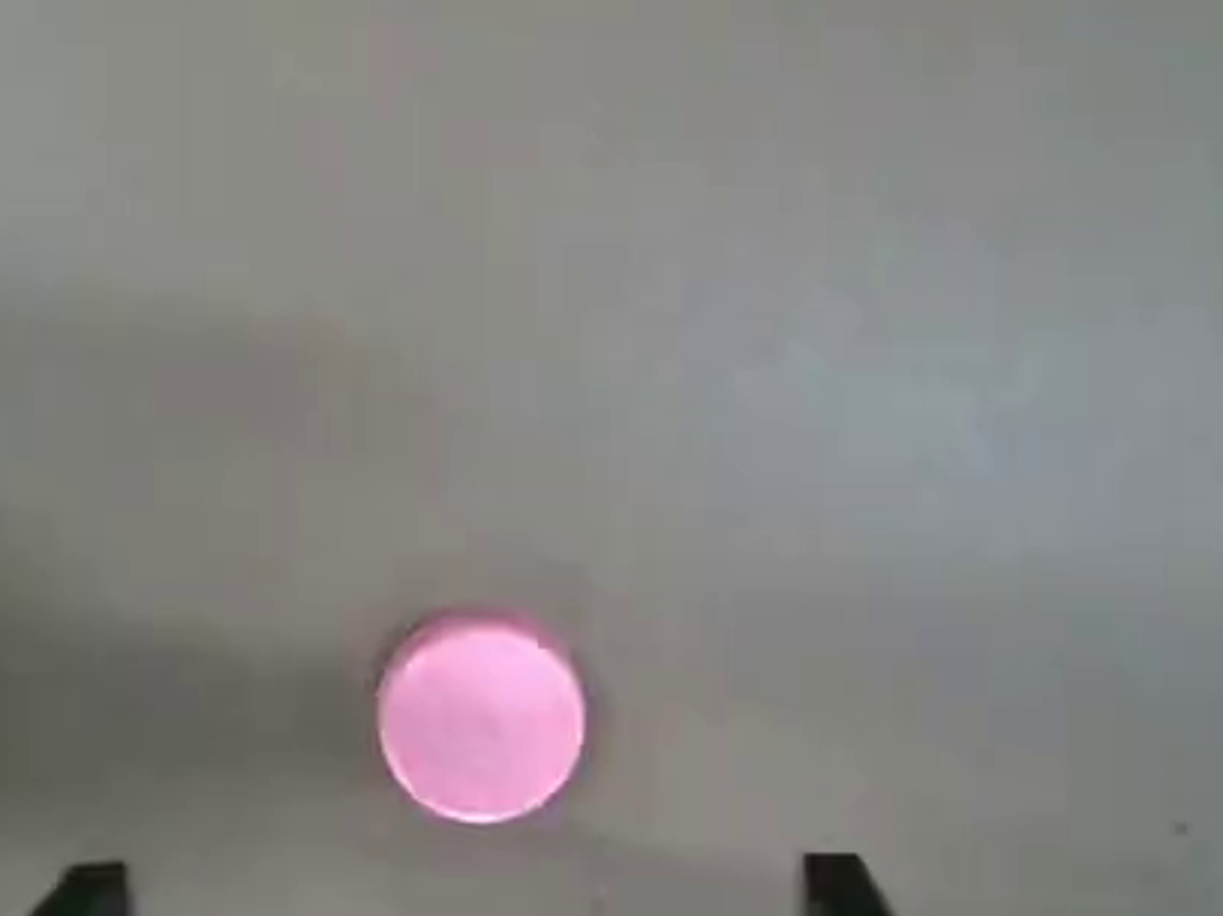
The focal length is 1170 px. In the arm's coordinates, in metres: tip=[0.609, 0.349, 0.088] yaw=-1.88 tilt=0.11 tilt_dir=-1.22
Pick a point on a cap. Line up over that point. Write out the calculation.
Cap: pixel (482, 710)
Spot straight below the gripper: (466, 721)
Offset right in the picture ≈ 0.004 m
Offset up in the picture ≈ 0.002 m
Picture right, in the arm's axes = (cos(yaw), sin(yaw)) = (cos(-1.88), sin(-1.88)) = (-0.304, -0.953)
Picture up, in the arm's axes = (-sin(yaw), cos(yaw)) = (0.953, -0.304)
Move = offset right × picture right + offset up × picture up = 0.004 × (-0.304, -0.953) + 0.002 × (0.953, -0.304) = (0.001, -0.004) m
Target = tip + move = (0.609, 0.349) + (0.001, -0.004) = (0.610, 0.345) m
Distance to move = √(0.001² + (-0.004)²) = 0.004 m
Lined up before moving (within 0.02 m)? 0.004 < 0.02, so yes
